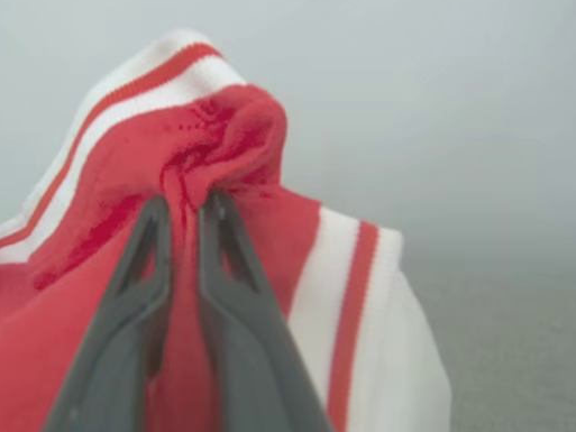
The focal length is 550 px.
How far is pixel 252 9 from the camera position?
0.38 metres

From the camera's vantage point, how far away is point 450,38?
38.1 centimetres

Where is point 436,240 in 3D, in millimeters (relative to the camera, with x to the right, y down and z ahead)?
(119, 19, 475)

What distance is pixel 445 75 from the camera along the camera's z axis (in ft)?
1.30

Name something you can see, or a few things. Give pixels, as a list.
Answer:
- garment (177, 139)

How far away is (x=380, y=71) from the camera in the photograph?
0.40 metres

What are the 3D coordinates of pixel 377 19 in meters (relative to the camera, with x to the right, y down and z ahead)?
(0.060, -0.132, 0.378)

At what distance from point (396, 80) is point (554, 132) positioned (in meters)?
0.11

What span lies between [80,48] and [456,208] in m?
0.32

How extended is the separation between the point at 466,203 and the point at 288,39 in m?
0.19

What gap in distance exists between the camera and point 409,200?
1.496ft

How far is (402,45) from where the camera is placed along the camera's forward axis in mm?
386

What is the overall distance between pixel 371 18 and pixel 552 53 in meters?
0.12

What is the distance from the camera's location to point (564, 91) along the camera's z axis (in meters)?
0.40

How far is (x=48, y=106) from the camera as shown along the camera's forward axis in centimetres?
43.9
